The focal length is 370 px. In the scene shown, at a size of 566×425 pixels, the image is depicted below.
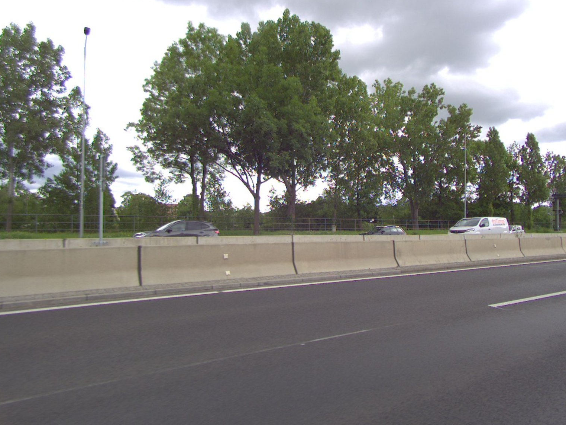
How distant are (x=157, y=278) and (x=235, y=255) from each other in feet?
5.71

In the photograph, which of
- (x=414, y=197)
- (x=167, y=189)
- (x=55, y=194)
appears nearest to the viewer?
(x=55, y=194)

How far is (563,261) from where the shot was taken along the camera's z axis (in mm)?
12164

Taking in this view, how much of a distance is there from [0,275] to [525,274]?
1143cm

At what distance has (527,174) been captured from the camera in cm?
5172

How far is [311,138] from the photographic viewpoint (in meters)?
25.3

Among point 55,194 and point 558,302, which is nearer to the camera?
point 558,302

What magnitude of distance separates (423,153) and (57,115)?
39.0 metres

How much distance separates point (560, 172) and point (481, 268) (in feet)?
235

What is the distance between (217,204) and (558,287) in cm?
3395

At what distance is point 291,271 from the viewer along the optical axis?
344 inches

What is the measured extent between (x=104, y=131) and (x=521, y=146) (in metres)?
54.4

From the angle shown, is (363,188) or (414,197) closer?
(363,188)

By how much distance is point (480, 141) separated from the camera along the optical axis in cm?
5541

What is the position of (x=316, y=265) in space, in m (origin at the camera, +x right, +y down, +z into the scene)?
(0.85, 1.27, 9.16)

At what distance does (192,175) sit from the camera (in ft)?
106

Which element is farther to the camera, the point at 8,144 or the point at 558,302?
the point at 8,144

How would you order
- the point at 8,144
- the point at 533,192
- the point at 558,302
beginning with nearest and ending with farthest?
1. the point at 558,302
2. the point at 8,144
3. the point at 533,192

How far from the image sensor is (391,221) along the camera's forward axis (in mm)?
51020

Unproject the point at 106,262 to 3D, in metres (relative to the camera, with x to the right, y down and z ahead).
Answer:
(-3.29, 0.89, 6.93)

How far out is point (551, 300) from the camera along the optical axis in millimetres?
6521

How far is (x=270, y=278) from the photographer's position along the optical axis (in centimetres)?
794

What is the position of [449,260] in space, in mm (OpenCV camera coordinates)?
(5293, 1470, 11408)
